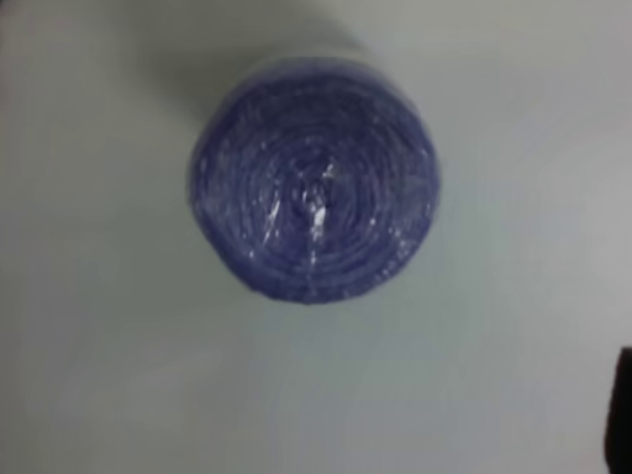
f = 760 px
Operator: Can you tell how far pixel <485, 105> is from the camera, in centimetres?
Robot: 29.5
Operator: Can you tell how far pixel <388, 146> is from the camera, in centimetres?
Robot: 18.7
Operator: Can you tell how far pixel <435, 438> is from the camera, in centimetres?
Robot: 33.7
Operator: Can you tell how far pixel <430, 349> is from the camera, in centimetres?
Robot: 32.5
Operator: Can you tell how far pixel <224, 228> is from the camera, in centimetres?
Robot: 19.4
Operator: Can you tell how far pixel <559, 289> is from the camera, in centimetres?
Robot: 31.5
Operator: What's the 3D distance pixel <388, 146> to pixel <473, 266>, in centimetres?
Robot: 13.9
